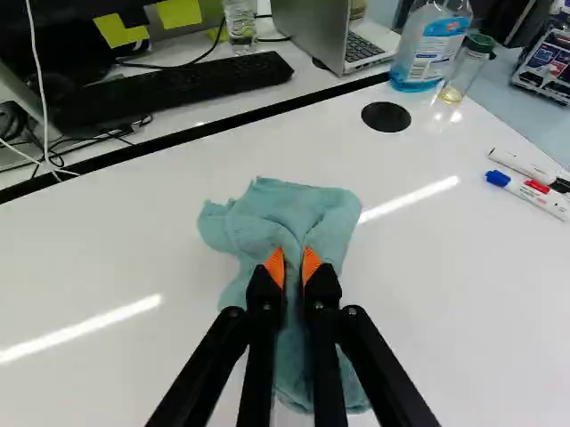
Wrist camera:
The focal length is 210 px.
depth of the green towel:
0.185 m
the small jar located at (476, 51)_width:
0.043 m
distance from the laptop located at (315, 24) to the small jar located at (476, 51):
0.297 m
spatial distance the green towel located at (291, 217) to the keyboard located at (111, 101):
0.433 m
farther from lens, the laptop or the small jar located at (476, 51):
The laptop
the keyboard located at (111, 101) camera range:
0.376 m
